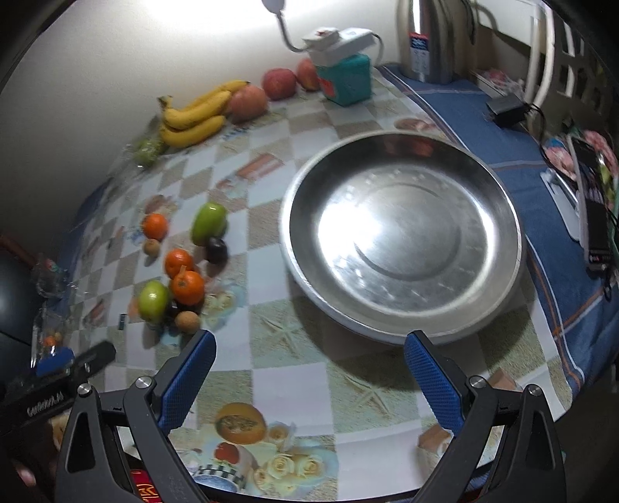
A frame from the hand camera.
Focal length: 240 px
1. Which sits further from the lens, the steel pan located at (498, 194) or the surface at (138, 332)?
the surface at (138, 332)
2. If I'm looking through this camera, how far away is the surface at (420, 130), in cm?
27.0 centimetres
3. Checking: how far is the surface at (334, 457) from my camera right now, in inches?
5.5 inches
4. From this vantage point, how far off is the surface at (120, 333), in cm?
25.1 centimetres
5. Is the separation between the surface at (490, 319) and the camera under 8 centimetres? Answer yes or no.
no
